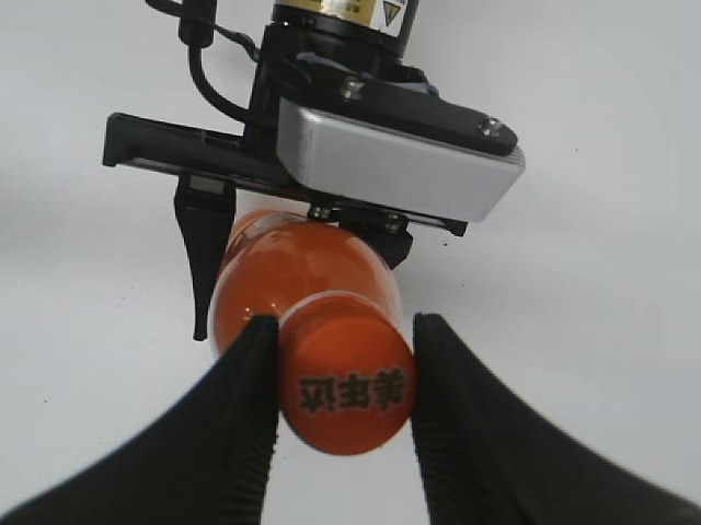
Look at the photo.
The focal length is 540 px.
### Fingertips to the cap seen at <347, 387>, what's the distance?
0.6 in

